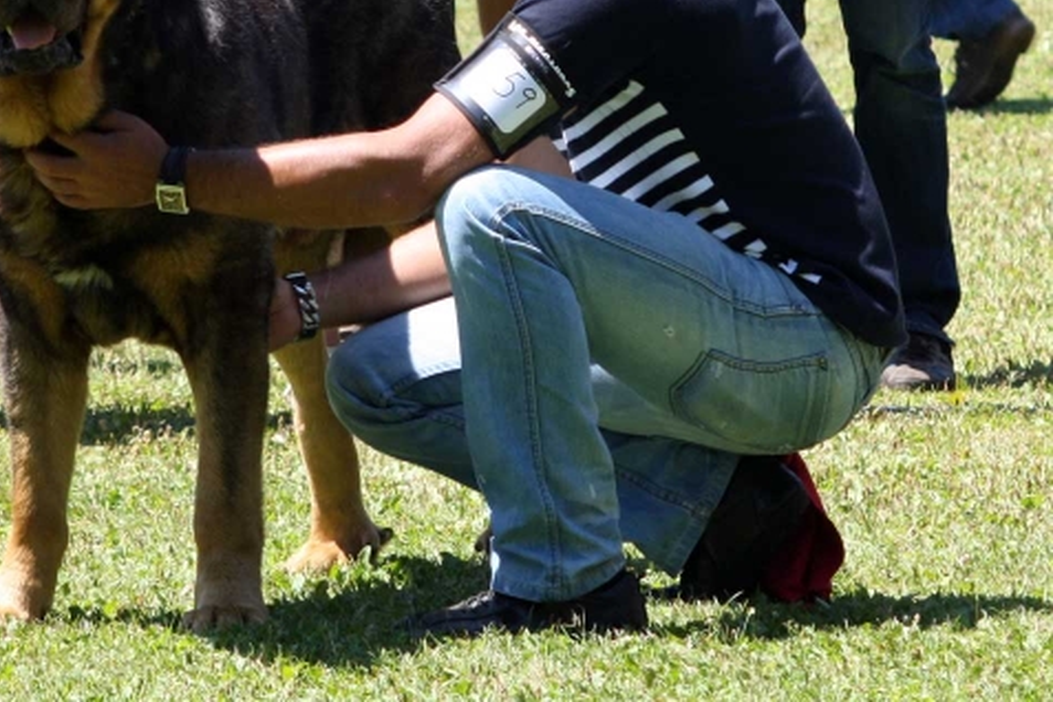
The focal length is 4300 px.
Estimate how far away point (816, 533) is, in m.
8.040
